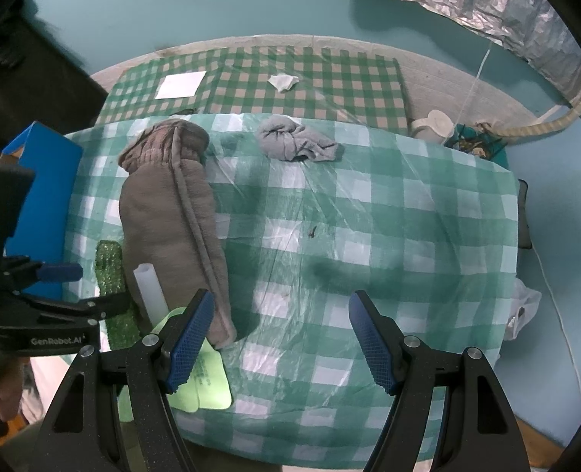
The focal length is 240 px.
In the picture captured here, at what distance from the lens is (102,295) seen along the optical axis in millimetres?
146

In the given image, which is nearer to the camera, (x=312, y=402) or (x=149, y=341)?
(x=149, y=341)

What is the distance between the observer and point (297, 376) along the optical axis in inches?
7.59

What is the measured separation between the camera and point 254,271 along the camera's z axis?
20.8 cm

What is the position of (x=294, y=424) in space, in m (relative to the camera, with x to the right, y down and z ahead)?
(0.006, 0.194, 0.184)

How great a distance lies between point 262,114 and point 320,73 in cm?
53.6

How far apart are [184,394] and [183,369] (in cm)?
18.7

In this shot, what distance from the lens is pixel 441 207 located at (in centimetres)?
20.1

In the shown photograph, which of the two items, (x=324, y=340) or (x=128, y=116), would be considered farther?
(x=128, y=116)

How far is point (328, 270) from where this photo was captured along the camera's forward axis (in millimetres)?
204

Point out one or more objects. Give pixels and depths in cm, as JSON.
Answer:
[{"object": "crumpled tissue", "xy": [285, 80], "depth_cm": 58.5}, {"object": "white paper square", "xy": [179, 84], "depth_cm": 63.4}, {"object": "darker checked cloth", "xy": [328, 82], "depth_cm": 59.1}]

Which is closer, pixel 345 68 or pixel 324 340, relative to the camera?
pixel 324 340

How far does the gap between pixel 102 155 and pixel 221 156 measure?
199mm

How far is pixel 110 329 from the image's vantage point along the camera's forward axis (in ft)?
0.48

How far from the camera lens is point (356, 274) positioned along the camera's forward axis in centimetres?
20.1

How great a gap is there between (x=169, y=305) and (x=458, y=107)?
1104 mm

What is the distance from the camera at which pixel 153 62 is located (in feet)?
2.11

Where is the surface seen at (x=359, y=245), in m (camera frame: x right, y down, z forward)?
(0.061, 0.009, 0.204)
